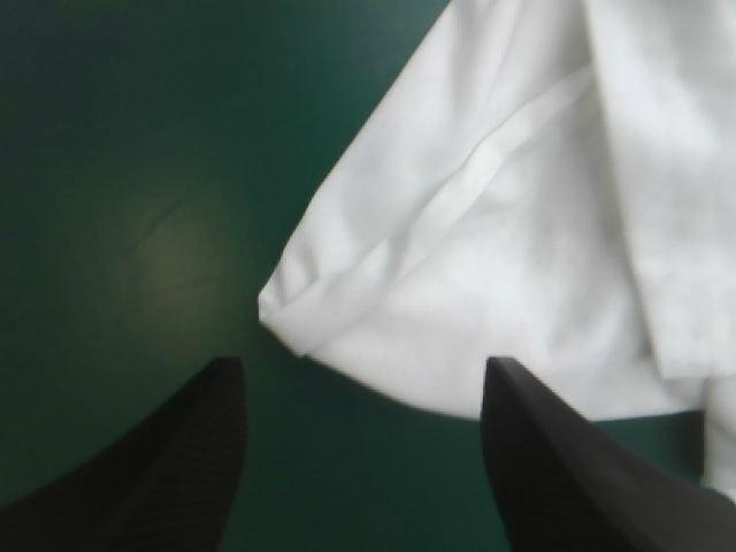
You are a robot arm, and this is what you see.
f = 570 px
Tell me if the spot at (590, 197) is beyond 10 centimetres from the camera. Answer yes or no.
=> Yes
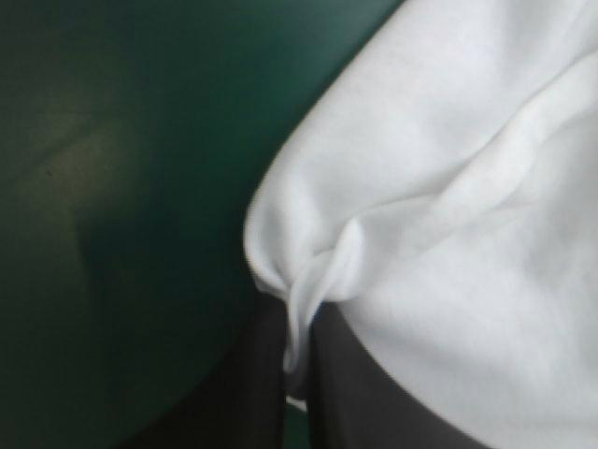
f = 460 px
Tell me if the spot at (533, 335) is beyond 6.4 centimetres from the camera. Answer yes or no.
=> Yes
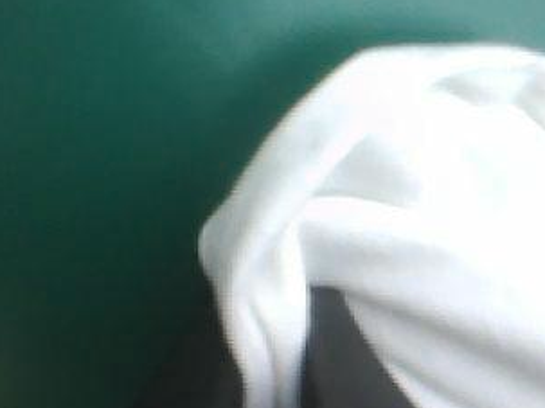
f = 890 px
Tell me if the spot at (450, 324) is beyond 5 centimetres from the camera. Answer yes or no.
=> Yes
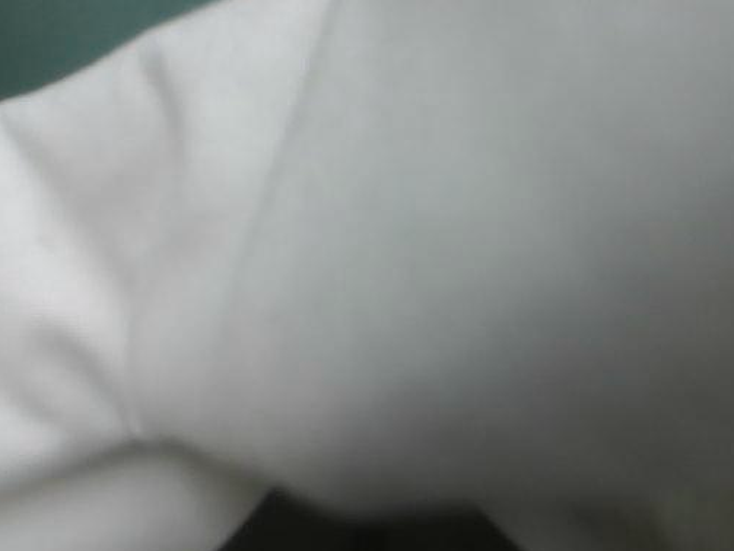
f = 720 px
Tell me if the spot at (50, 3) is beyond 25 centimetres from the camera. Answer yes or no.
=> No
